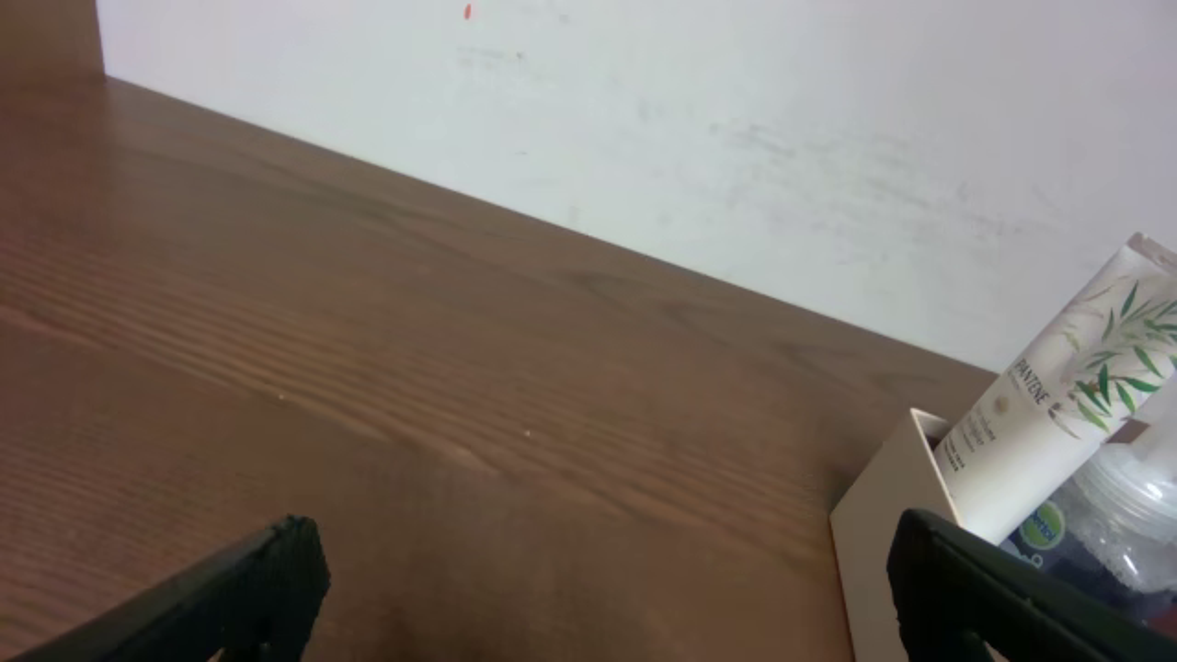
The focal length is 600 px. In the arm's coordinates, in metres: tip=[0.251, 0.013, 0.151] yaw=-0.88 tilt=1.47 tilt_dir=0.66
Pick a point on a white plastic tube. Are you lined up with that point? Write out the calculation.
White plastic tube: at (1097, 361)
Spot straight below the gripper: below the image
Offset right in the image: about 0.212 m
Offset up in the image: about 0.135 m
Image right, in the arm's axes = (cos(yaw), sin(yaw)) = (cos(-0.88), sin(-0.88)) = (0.637, -0.771)
Image up, in the arm's axes = (-sin(yaw), cos(yaw)) = (0.771, 0.637)
Move = offset right * image right + offset up * image up = 0.212 * (0.637, -0.771) + 0.135 * (0.771, 0.637) = (0.239, -0.077) m
Goal = tip + move = (0.251, 0.013) + (0.239, -0.077) = (0.490, -0.064) m
Distance to move = sqrt(0.239^2 + (-0.077)^2) = 0.251 m
Lined up (within 0.02 m)? 0.251 >= 0.02, so no
